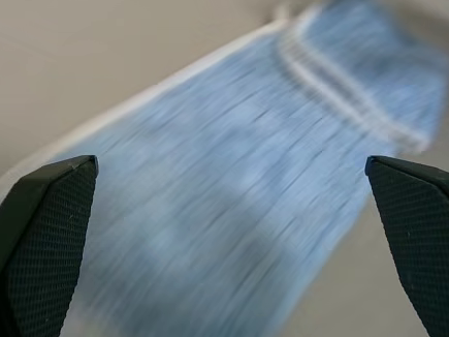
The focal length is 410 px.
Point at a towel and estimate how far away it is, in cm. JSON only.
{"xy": [252, 227], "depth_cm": 16.7}
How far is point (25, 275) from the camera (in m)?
0.065
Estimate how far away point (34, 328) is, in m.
0.066
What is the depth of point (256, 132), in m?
0.203
